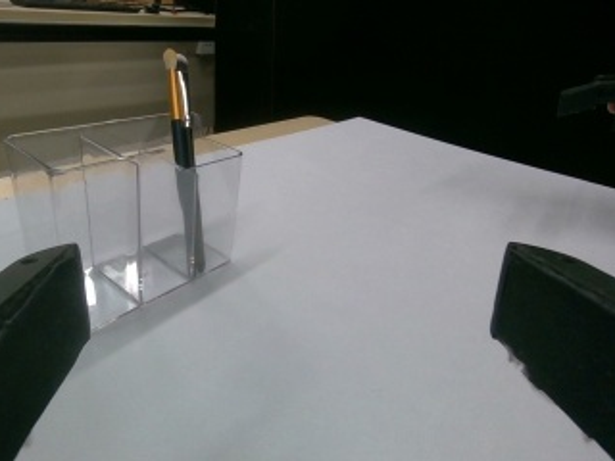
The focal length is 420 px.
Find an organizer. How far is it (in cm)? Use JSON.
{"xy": [108, 196], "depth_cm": 21.0}
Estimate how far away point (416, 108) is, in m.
1.325
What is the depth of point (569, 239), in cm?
41.2
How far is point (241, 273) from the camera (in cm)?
30.7
